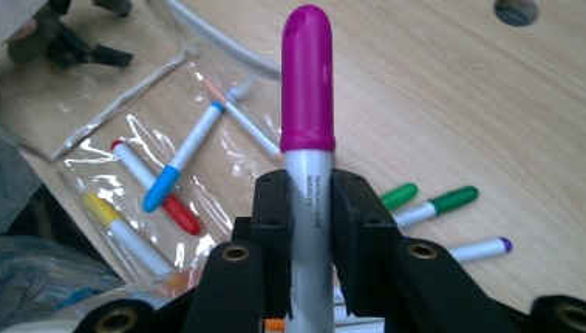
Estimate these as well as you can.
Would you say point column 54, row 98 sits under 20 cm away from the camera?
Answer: no
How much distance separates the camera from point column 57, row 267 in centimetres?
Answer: It's about 34.7 cm away.
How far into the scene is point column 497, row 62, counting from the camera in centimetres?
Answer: Point column 497, row 62 sits about 38.1 cm away.
